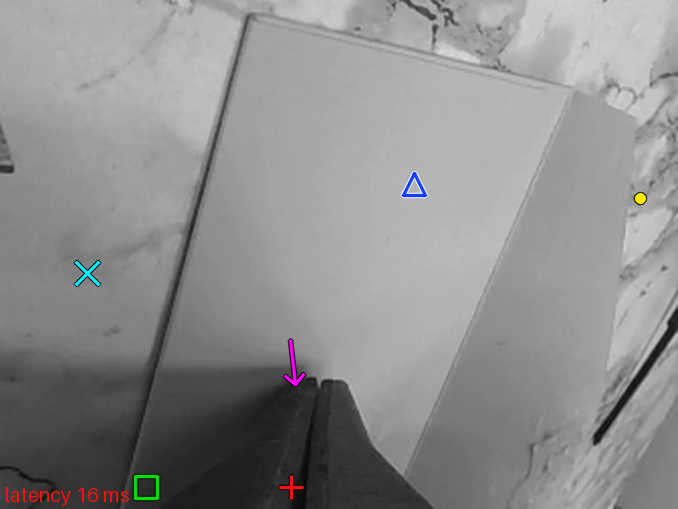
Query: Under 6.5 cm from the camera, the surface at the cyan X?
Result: no
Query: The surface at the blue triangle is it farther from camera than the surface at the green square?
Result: yes
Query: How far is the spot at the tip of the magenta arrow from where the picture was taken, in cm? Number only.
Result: 14
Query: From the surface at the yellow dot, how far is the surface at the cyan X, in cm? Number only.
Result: 23
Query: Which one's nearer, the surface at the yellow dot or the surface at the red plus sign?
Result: surface at the red plus sign
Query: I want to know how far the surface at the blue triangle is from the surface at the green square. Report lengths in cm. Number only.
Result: 7
